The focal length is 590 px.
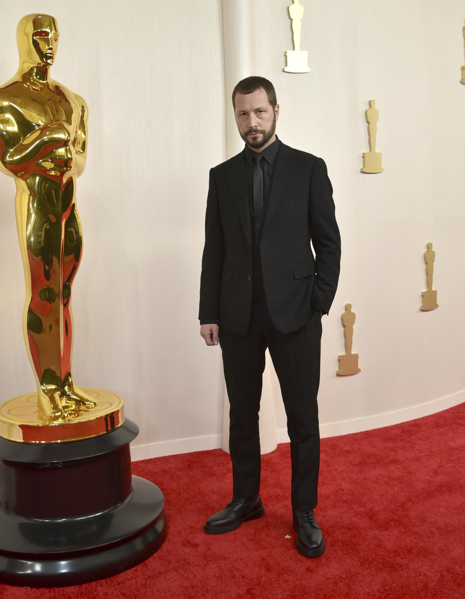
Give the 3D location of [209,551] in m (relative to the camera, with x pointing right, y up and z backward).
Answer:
(-0.08, -0.85, -1.96)

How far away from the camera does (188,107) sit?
2.82 metres

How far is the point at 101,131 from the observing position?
269cm

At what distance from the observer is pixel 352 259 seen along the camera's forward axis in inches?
125

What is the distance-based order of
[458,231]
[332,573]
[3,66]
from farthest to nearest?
[458,231], [3,66], [332,573]

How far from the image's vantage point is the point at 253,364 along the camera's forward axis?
2074 millimetres

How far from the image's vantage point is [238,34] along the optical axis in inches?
108

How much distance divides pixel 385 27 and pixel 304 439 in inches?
91.8

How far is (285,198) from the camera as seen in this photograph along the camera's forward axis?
1.96 metres

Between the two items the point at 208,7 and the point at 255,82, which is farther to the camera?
the point at 208,7

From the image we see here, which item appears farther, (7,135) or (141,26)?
(141,26)

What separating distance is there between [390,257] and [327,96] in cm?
95

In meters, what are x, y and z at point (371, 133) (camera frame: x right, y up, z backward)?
(0.74, 0.89, -3.12)

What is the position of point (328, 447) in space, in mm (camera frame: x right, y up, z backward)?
(487, -755, -2979)

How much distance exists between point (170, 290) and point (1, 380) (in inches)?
34.4

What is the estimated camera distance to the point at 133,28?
269 centimetres

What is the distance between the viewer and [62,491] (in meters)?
1.91

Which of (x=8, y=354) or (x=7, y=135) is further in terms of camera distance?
(x=8, y=354)

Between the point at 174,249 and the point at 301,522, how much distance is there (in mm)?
1422

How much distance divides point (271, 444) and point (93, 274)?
3.98ft

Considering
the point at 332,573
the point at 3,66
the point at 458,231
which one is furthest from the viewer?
the point at 458,231

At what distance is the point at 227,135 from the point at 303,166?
99 cm

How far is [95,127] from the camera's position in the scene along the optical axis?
2676 mm
